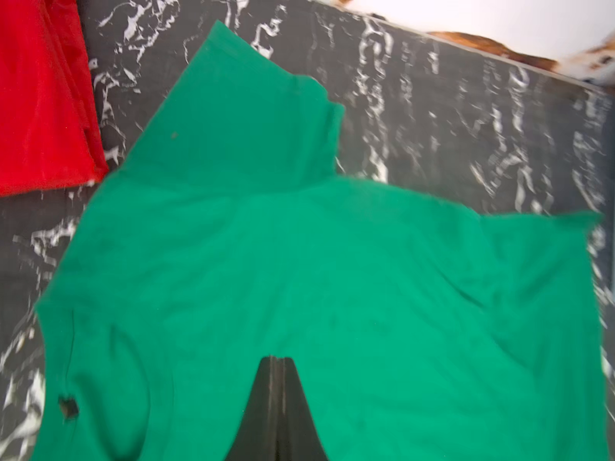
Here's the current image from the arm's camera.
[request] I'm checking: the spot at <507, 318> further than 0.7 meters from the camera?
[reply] no
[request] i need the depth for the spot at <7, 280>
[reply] Close to 0.184 meters.
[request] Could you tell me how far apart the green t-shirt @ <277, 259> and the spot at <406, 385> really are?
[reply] Approximately 0.181 meters.
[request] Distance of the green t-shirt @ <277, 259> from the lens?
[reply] 0.252 meters from the camera.
